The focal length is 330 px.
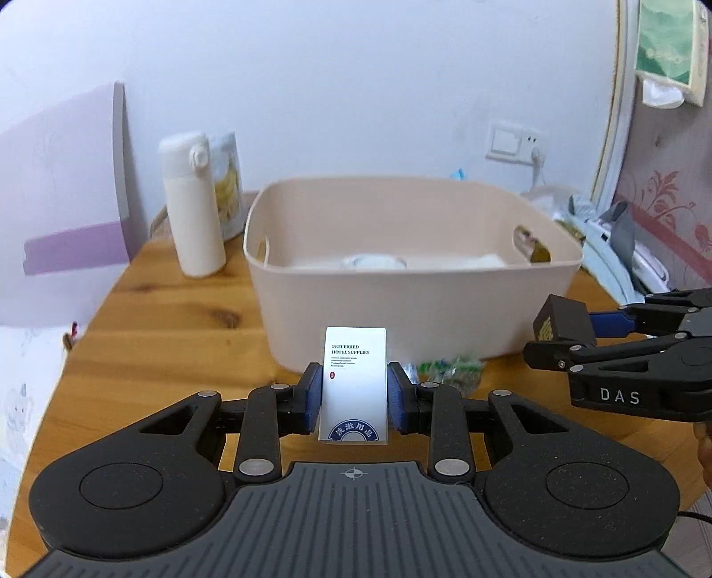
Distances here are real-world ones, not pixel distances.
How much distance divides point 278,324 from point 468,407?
165 mm

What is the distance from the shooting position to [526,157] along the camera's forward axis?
66.1 centimetres

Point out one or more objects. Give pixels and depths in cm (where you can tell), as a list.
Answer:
- white box [354, 378]: 13.3 cm
- white flask [191, 205]: 33.4 cm
- worktop [177, 319]: 33.0 cm
- beige bin [414, 267]

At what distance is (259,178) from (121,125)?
327 mm

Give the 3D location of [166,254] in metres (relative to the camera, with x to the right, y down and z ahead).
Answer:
(-0.281, -0.055, 0.439)

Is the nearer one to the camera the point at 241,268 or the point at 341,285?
the point at 341,285

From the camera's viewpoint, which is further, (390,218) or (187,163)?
(390,218)

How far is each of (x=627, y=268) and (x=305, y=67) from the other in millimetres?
722

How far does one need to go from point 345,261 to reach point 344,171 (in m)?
0.313

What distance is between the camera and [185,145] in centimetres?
29.6

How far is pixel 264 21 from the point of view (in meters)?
0.440

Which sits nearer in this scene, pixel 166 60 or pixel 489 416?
pixel 489 416

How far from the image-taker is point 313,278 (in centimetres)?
20.1

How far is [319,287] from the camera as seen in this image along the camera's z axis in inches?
8.11

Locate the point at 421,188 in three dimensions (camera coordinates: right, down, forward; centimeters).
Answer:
(8.0, -12.3, 37.7)

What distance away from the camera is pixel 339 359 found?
5.40 inches

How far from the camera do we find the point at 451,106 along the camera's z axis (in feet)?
1.918

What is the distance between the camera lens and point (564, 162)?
26.74 inches
